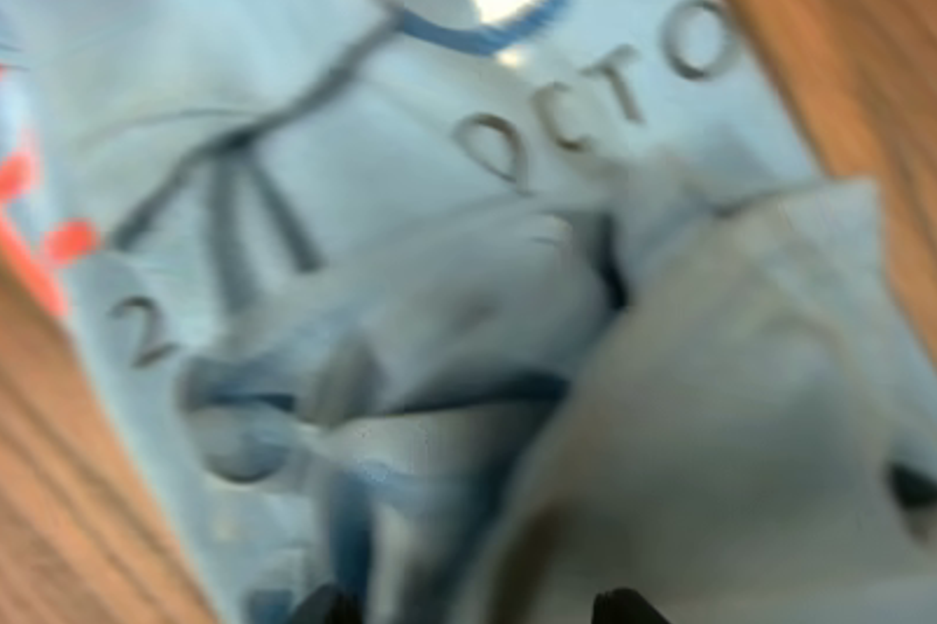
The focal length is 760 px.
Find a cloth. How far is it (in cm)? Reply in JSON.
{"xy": [440, 244], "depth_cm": 13.9}
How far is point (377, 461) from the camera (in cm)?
12.7
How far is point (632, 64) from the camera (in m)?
0.147
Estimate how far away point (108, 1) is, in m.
0.143
